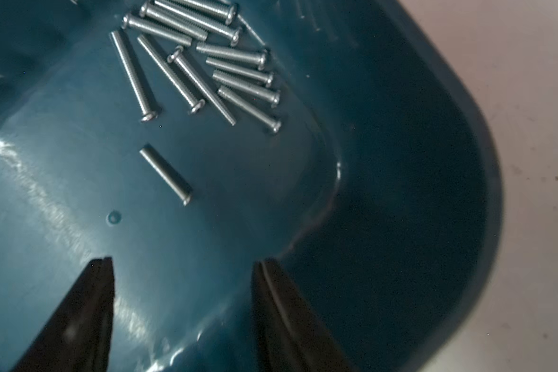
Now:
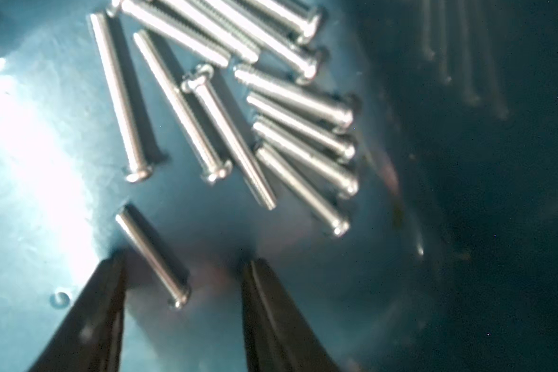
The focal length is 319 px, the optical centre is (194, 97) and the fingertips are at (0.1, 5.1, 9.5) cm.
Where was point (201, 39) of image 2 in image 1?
[174, 33]
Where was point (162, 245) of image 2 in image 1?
[170, 167]
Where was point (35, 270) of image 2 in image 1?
[96, 199]
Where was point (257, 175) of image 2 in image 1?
[220, 104]
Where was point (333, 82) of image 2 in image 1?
[253, 44]
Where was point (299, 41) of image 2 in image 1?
[226, 23]
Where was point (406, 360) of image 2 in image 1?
[339, 205]
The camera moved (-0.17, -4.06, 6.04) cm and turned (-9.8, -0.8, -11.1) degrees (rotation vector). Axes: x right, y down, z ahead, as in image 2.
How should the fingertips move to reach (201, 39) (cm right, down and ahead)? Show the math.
In image 1: (174, 33)
Lens distortion: small
Corrected for the turn = (174, 33) rotated by (9.8, 0.8, 11.1) degrees = (196, -28)
Shift in y = -28 - 39 = -67 px
Pixels from centre = -28 - 97 = -125 px
Depth = (focal length · move down - pixels from centre · move ahead) / shift = (319 · (-4.06) - (-125) · 6.04) / (-67) = (-1295.14 - (-755)) / (-67) = -540.14 / (-67) = 8.1 cm
Right of the camera = (x - centre x) · depth / focal length = (201 - 194) · 8.1 / 319 = 0.2 cm
Down from the camera = (y - centre y) · depth / focal length = (39 - 97) · 8.1 / 319 = -1.5 cm
Offset = (right, down, depth) - fingertips = (0.2, -1.5, 8.1) - (0.1, 5.1, 9.5) = (0.1, -6.6, -1.4) cm
Is that point where the fingertips would close? no
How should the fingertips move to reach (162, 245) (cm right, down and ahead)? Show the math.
In image 1: (170, 167)
Lens distortion: small
Corrected for the turn = (170, 167) rotated by (9.8, 0.8, 11.1) degrees = (167, 106)
Shift in y = 106 - 245 = -139 px
Pixels from centre = 106 - 97 = 9 px
Depth = (focal length · move down - pixels from centre · move ahead) / shift = (319 · (-4.06) - 9 · 6.04) / (-139) = (-1295.14 - 54.36) / (-139) = -1349.5 / (-139) = 9.7 cm
Right of the camera ≈ -1.0 cm
Down from the camera ≈ 4.2 cm
Offset = (right, down, depth) - fingertips = (-1.0, 4.2, 9.7) - (0.1, 5.1, 9.5) = (-1.1, -0.9, 0.2) cm
Is that point where the fingertips would close? maybe
